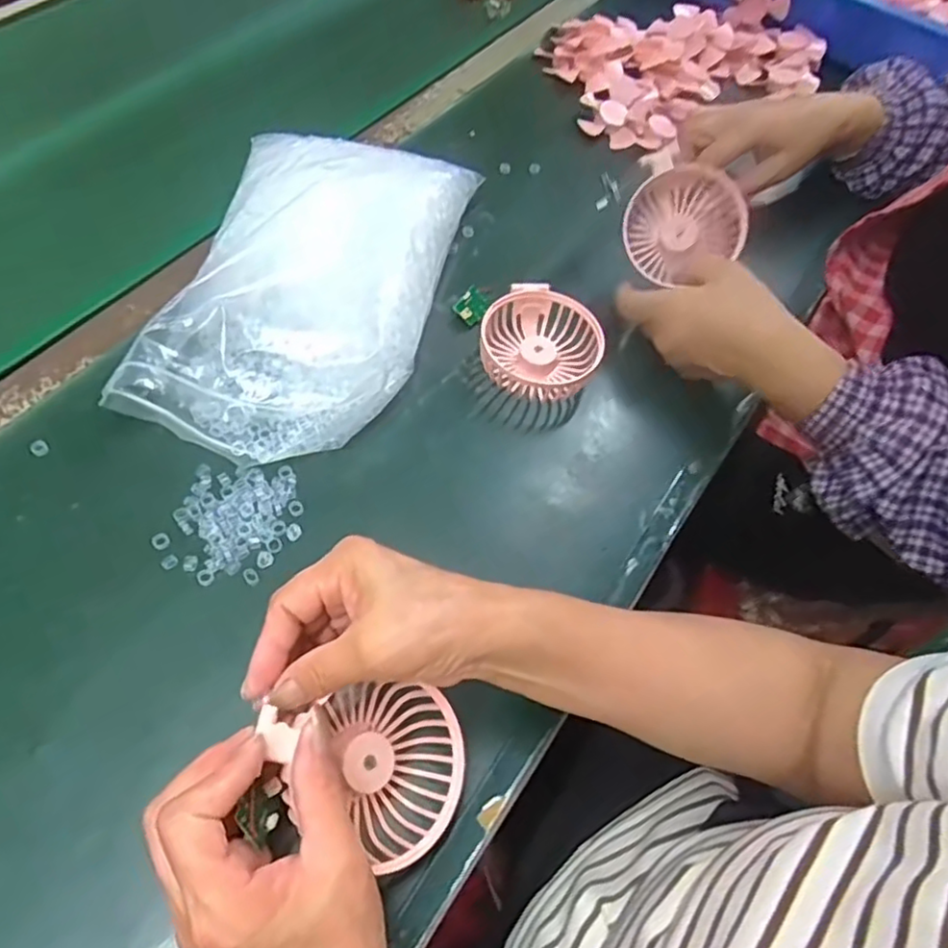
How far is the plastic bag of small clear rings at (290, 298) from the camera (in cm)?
48.3
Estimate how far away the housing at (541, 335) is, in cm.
49.4
